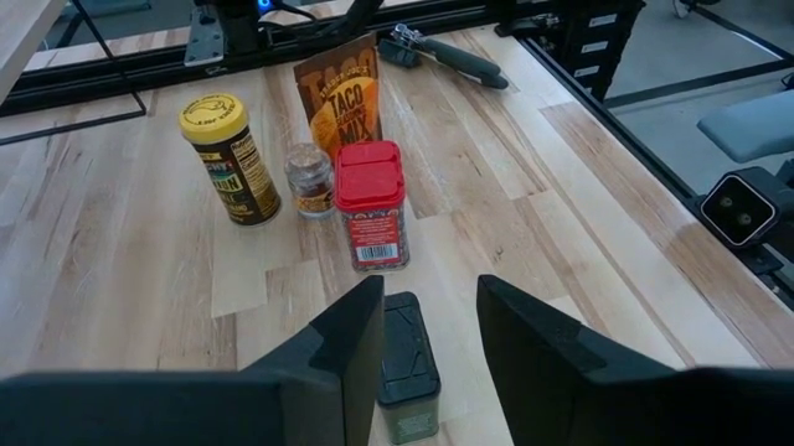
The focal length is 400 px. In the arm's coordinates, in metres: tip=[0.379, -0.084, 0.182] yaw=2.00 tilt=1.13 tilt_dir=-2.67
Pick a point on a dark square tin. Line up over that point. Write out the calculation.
Dark square tin: at (406, 379)
Going straight down, the gripper lands: below the image
Offset right in the image ≈ -0.016 m
Offset up in the image ≈ 0.018 m
Image right, in the arm's axes = (cos(yaw), sin(yaw)) = (cos(2.00), sin(2.00)) = (-0.416, 0.909)
Image up, in the arm's axes = (-sin(yaw), cos(yaw)) = (-0.909, -0.416)
Move = offset right × image right + offset up × image up = -0.016 × (-0.416, 0.909) + 0.018 × (-0.909, -0.416) = (-0.010, -0.022) m
Target = tip + move = (0.379, -0.084) + (-0.010, -0.022) = (0.369, -0.106) m
Length of the move = √((-0.010)² + (-0.022)²) = 0.024 m
Lined up already (within 0.02 m)? 0.024 ≥ 0.02, so no
